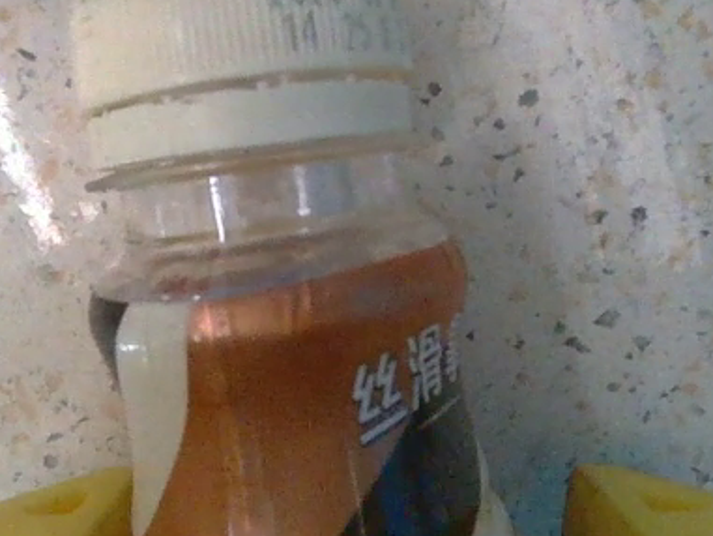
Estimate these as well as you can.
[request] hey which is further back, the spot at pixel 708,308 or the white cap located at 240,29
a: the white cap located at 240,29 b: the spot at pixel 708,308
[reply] b
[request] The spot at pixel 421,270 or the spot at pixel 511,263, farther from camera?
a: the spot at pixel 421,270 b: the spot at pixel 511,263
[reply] b
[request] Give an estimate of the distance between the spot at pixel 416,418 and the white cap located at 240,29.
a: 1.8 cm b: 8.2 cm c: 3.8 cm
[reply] c
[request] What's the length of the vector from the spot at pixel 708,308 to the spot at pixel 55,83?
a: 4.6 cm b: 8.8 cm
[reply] b
